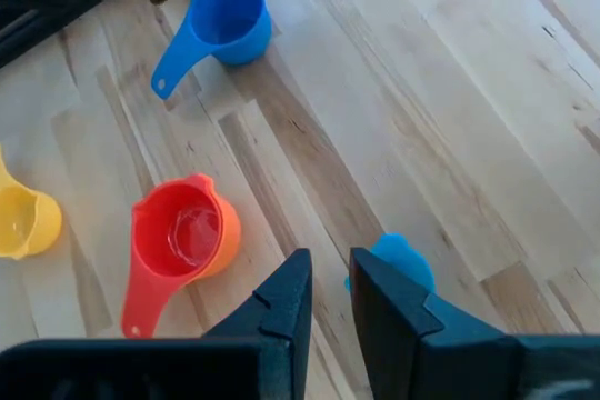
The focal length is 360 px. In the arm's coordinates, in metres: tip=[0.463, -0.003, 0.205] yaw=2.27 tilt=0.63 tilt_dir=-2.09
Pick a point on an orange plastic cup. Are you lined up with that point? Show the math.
Orange plastic cup: at (185, 218)
Where the gripper would land if it went straight down: (372, 278)
Gap right in the image ≈ -0.168 m
Gap up in the image ≈ 0.054 m
Image right, in the arm's axes = (cos(yaw), sin(yaw)) = (cos(2.27), sin(2.27)) = (-0.644, 0.765)
Image up, in the arm's axes = (-sin(yaw), cos(yaw)) = (-0.765, -0.644)
Move = gap right · image right + gap up · image up = -0.168 · (-0.644, 0.765) + 0.054 · (-0.765, -0.644) = (0.067, -0.163) m
New position = tip + move = (0.463, -0.003) + (0.067, -0.163) = (0.530, -0.166) m
Distance to move = √(0.067² + (-0.163)²) = 0.176 m
Lined up (within 0.02 m)? 0.176 ≥ 0.02, so no
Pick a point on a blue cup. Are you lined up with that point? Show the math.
Blue cup: at (227, 27)
Where the gripper would land if it went straight down: (372, 278)
Gap right in the image ≈ -0.133 m
Gap up in the image ≈ 0.250 m
Image right, in the arm's axes = (cos(yaw), sin(yaw)) = (cos(2.27), sin(2.27)) = (-0.644, 0.765)
Image up, in the arm's axes = (-sin(yaw), cos(yaw)) = (-0.765, -0.644)
Move = gap right · image right + gap up · image up = -0.133 · (-0.644, 0.765) + 0.250 · (-0.765, -0.644) = (-0.106, -0.263) m
New position = tip + move = (0.463, -0.003) + (-0.106, -0.263) = (0.357, -0.266) m
Distance to move = √((-0.106)² + (-0.263)²) = 0.284 m
Lined up (within 0.02 m)? 0.284 ≥ 0.02, so no
